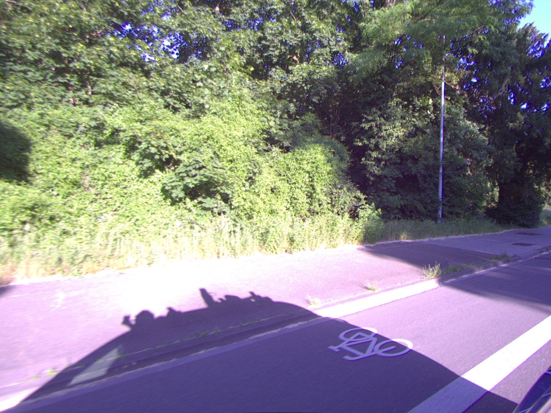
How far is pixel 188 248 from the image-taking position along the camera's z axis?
7544mm

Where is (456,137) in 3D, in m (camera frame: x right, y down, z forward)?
(8.19, -3.02, 15.32)

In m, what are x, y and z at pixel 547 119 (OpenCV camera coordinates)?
(12.90, -3.99, 15.96)

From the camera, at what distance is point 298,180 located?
11788 mm

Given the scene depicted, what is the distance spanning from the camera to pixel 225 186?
878 centimetres

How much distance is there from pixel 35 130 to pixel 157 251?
567cm

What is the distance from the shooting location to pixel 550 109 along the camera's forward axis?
58.4 ft

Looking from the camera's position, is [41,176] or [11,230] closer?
[11,230]

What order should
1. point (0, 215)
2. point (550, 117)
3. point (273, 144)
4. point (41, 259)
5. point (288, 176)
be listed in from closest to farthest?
point (41, 259), point (0, 215), point (288, 176), point (273, 144), point (550, 117)

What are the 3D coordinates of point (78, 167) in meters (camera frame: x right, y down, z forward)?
(-5.57, -1.07, 9.76)

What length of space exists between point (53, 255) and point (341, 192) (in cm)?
896

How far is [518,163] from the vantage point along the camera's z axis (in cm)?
1710

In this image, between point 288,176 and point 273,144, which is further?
point 273,144

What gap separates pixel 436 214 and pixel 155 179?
11.9 meters

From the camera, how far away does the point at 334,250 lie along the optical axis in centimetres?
935

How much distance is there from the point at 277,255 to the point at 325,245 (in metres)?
2.07

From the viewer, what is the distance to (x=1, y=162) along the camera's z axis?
8592mm

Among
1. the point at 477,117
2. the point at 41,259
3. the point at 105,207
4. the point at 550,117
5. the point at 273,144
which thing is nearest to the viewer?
the point at 41,259

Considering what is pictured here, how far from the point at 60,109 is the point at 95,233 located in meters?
5.86

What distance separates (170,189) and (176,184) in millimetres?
243

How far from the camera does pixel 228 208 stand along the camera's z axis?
9.39 m

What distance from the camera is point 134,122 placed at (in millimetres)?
9790

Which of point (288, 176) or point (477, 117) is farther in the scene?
point (477, 117)
